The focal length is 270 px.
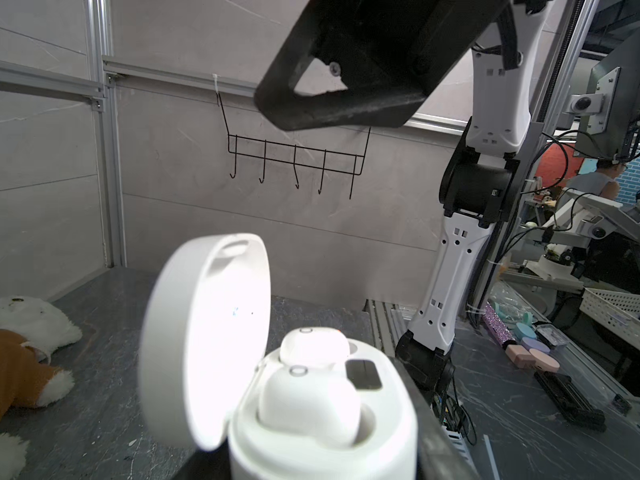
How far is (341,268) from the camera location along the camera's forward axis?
0.768 m

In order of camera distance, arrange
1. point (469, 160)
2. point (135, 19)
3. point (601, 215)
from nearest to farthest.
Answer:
point (469, 160), point (135, 19), point (601, 215)

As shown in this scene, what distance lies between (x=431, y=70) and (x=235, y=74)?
2.078 ft

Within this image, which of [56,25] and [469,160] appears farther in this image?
[56,25]

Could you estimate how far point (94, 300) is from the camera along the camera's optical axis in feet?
2.024

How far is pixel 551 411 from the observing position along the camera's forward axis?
52.9 centimetres

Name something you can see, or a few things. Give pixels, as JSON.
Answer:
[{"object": "white charging case", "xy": [318, 449]}]

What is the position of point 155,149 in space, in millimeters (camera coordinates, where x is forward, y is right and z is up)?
(697, -424, 220)

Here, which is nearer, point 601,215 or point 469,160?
point 469,160

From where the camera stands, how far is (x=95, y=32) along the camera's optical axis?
590 mm

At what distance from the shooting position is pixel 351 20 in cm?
11.8

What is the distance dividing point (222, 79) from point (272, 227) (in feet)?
1.147

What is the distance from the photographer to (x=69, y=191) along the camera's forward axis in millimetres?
627

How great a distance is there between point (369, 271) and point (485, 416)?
1.252 feet

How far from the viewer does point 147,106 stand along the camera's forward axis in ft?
2.175

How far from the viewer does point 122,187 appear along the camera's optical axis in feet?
2.421

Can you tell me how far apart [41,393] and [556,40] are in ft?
3.560

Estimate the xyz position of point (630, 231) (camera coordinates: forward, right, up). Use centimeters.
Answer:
(58.7, 70.6, 1.9)
